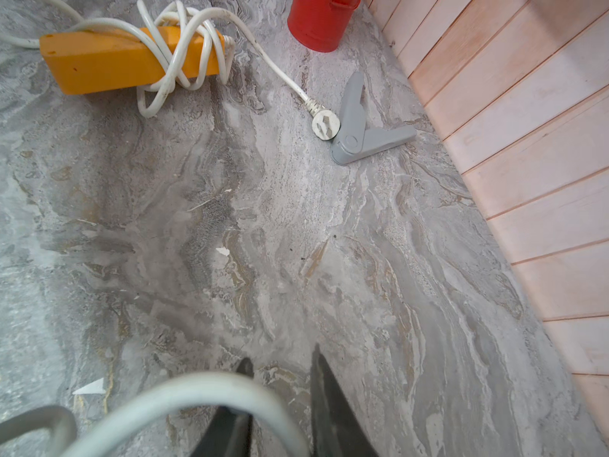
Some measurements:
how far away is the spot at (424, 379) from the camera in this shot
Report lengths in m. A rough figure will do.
The camera is 0.27 metres from the spot at (424, 379).
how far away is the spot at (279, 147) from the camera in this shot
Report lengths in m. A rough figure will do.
The camera is 0.31 metres from the spot at (279, 147).
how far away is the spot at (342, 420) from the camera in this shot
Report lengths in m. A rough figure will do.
The camera is 0.07 metres from the spot at (342, 420).
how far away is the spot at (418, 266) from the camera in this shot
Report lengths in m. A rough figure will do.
The camera is 0.32 metres from the spot at (418, 266).
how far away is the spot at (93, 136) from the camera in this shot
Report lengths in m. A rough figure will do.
The camera is 0.23 metres from the spot at (93, 136).
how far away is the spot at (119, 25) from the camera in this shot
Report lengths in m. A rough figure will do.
The camera is 0.22 metres from the spot at (119, 25).
